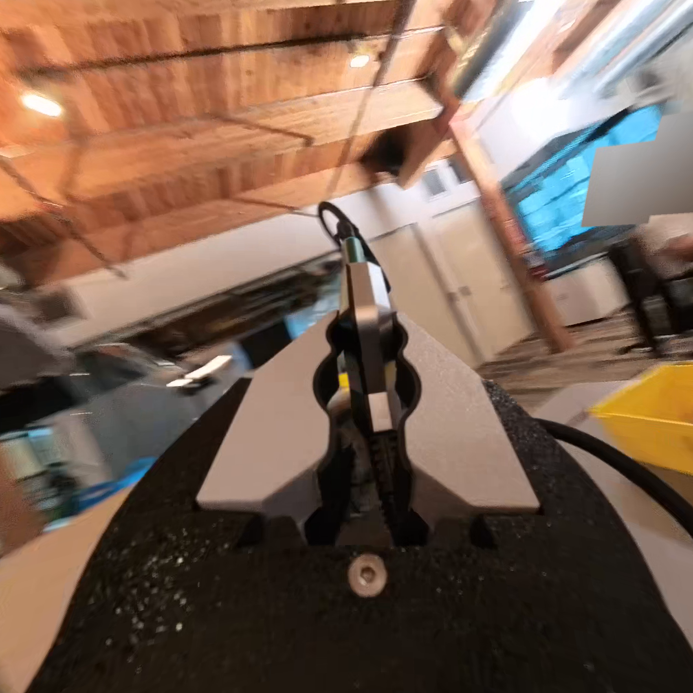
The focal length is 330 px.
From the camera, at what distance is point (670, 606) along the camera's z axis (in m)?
0.341

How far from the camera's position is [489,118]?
4.576m

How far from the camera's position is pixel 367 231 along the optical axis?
183.22 inches

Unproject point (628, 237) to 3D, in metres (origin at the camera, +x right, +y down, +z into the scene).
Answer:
(1.637, -0.630, 1.804)

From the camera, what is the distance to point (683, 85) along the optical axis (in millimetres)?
4541

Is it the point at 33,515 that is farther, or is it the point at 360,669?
the point at 33,515

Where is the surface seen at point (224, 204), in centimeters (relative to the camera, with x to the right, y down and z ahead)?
(-145.2, -171.4, 405.1)

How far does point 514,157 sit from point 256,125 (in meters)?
3.683

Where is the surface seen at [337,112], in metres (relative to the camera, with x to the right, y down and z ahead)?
(-0.072, -2.302, 3.238)

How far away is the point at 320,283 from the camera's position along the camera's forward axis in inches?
175.54

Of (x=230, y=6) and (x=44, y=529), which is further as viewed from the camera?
(x=44, y=529)

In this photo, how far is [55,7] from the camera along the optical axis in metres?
1.542

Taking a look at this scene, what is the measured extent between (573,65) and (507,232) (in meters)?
2.255

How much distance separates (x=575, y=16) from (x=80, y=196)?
5380 millimetres

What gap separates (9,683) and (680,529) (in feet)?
2.472

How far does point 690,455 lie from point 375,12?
359.2 cm

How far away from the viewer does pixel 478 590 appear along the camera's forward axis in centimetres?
4.7

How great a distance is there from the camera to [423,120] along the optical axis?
3948 mm

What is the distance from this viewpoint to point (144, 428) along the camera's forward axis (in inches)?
144.90

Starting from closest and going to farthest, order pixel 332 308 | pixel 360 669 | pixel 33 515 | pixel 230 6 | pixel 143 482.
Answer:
pixel 360 669 → pixel 143 482 → pixel 230 6 → pixel 33 515 → pixel 332 308

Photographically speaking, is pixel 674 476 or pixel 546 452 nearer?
pixel 546 452

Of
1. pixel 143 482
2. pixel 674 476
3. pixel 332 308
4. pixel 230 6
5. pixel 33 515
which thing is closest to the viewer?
pixel 143 482

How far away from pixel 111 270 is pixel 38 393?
376.4 centimetres
